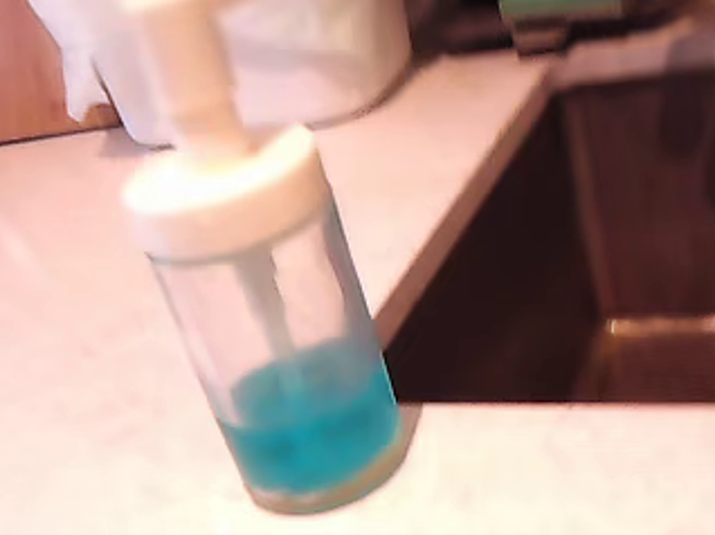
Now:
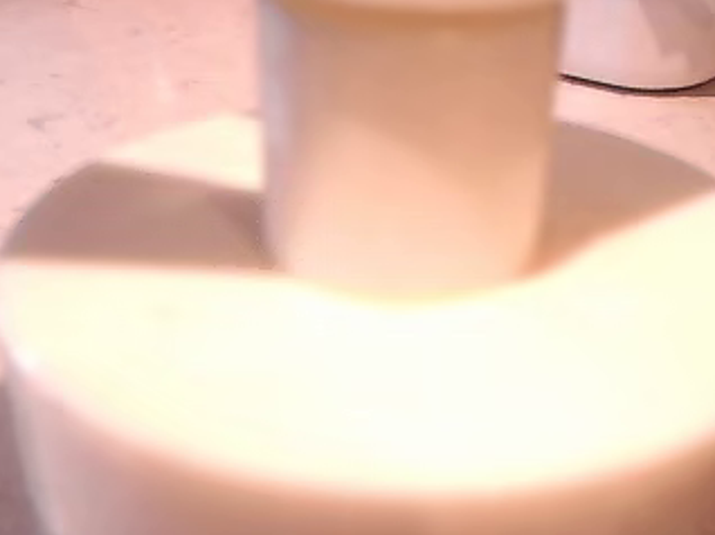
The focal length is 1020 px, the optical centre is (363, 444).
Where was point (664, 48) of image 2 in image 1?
[344, 89]
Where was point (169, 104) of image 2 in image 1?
[60, 238]
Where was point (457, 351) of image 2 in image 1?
[252, 177]
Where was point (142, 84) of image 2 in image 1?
[35, 234]
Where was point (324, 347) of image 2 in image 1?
[224, 187]
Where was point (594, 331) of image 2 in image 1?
[281, 164]
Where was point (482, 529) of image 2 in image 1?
[270, 204]
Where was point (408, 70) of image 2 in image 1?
[217, 122]
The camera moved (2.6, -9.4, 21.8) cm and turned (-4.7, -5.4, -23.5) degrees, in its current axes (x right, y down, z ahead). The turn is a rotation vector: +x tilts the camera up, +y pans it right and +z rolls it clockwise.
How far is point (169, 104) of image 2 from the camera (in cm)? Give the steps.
Same point in image 1: (60, 238)
Lens distortion: small
Corrected for the turn = (60, 238) rotated by (4.7, 5.4, 23.5) degrees = (277, 70)
Disparity in x = 277 − 169 = 108 px
Pixels from centre = 277 − 363 = -86 px
Depth = (focal length × move right − pixels from centre × move ahead) ÷ disparity = (1020 × 2.6 − (-86) × 21.8) ÷ 108 = (2652 − (-1874.8)) ÷ 108 = 4526.8 ÷ 108 = 41.9 cm
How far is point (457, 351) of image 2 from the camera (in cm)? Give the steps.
Same point in image 1: (252, 177)
Lens distortion: small
Corrected for the turn = (252, 177) rotated by (4.7, 5.4, 23.5) degrees = (480, 85)
Disparity in y = 85 − 351 = -266 px
Pixels from centre = 85 − 444 = -359 px
Depth = (focal length × move down − pixels from centre × move ahead) ÷ disparity = (1020 × (-9.4) − (-359) × 21.8) ÷ (-266) = (-9588 − (-7826.2)) ÷ (-266) = -1761.8 ÷ (-266) = 6.6 cm
